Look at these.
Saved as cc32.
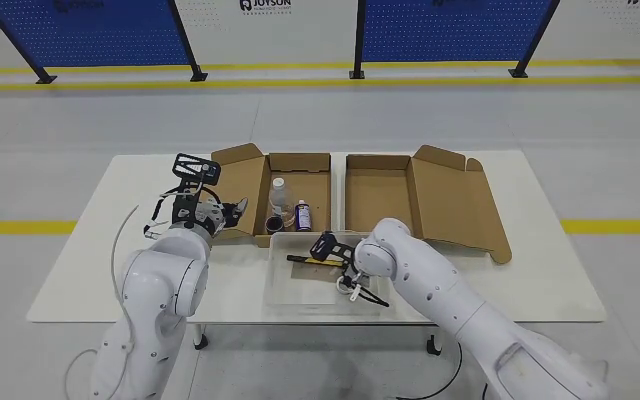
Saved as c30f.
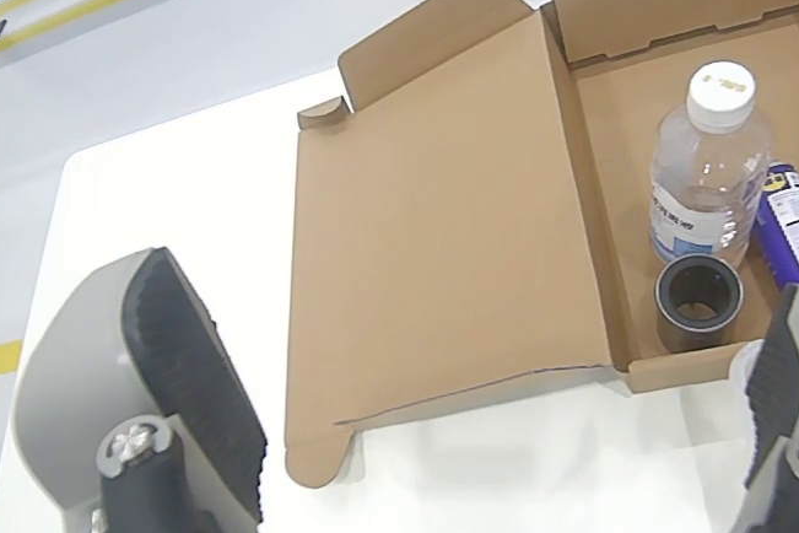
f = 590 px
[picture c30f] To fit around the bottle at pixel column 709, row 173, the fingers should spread 5.9 centimeters.
